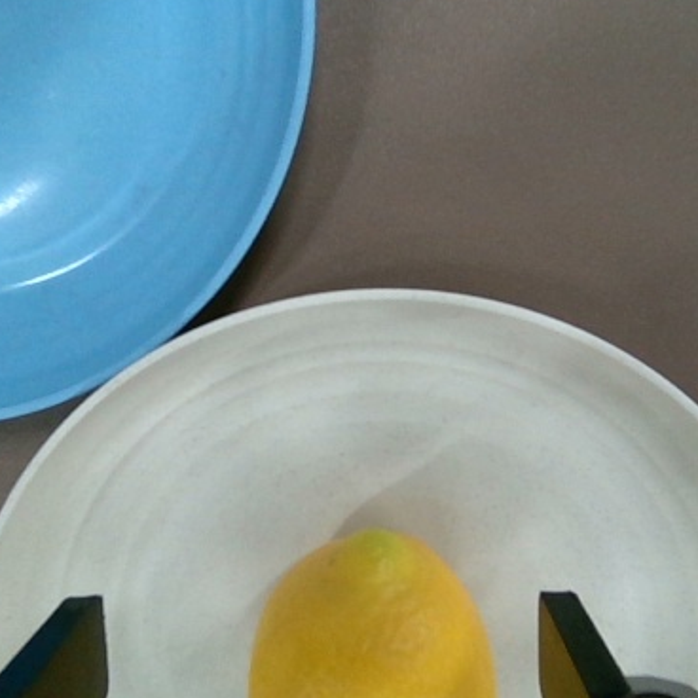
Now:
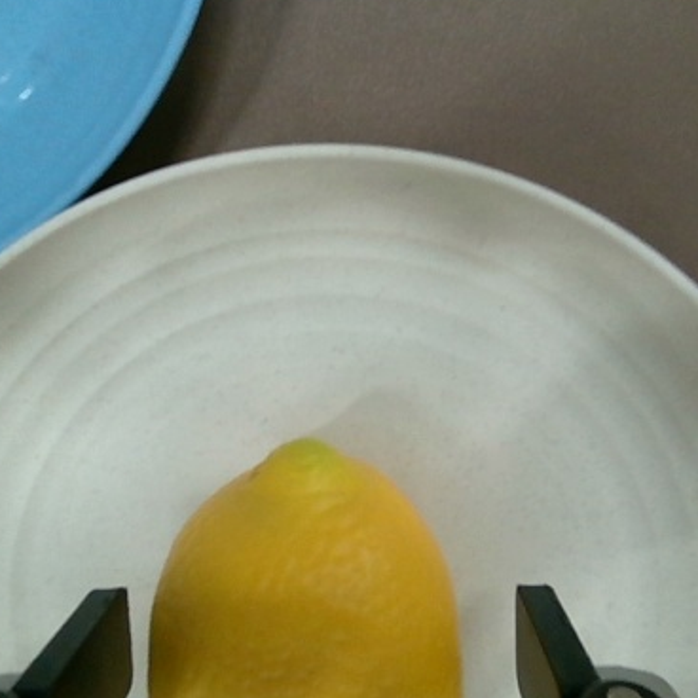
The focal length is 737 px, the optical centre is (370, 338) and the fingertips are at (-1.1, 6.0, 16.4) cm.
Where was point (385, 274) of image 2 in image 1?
[435, 375]
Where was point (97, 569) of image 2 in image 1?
[186, 613]
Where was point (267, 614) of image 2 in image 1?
[348, 678]
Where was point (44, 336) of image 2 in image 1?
[146, 425]
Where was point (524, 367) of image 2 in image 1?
[551, 451]
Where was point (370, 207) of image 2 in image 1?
[424, 326]
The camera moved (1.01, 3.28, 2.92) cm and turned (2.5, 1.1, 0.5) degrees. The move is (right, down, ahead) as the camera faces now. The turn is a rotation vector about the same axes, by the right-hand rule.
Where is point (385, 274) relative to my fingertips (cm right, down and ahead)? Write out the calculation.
In image 1: (435, 375)
Lens distortion: small
Corrected for the turn = (435, 375) rotated by (-2.5, -1.1, -0.5) degrees = (421, 407)
Shift in y = 407 - 274 = 133 px
Pixels from centre = 407 - 338 = 69 px
Depth = (focal length * move down - pixels from centre * move ahead) / shift = (737 * 3.28 - 69 * 2.92) / 133 = (2417.36 - 201.48) / 133 = 2215.88 / 133 = 16.7 cm
Right of the camera = (x - centre x) * depth / focal length = (385 - 370) * 16.7 / 737 = 0.3 cm
Down from the camera = (y - centre y) * depth / focal length = (274 - 338) * 16.7 / 737 = -1.5 cm
From the fingertips = (right, down, depth) - fingertips = (0.3, -1.5, 16.7) - (-1.1, 6.0, 16.4) = (1.4, -7.5, 0.3) cm
Would the fingertips close on that exact spot? no
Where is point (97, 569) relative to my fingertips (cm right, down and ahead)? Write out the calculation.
In image 1: (186, 613)
Lens distortion: small
Corrected for the turn = (186, 613) rotated by (-2.5, -1.1, -0.5) degrees = (170, 653)
Shift in y = 653 - 569 = 84 px
Pixels from centre = 653 - 338 = 315 px
Depth = (focal length * move down - pixels from centre * move ahead) / shift = (737 * 3.28 - 315 * 2.92) / 84 = (2417.36 - 919.8) / 84 = 1497.56 / 84 = 17.8 cm
Right of the camera = (x - centre x) * depth / focal length = (97 - 370) * 17.8 / 737 = -6.6 cm
Down from the camera = (y - centre y) * depth / focal length = (569 - 338) * 17.8 / 737 = 5.6 cm
From the fingertips = (right, down, depth) - fingertips = (-6.6, 5.6, 17.8) - (-1.1, 6.0, 16.4) = (-5.5, -0.4, 1.4) cm
Would the fingertips close on that exact spot? no
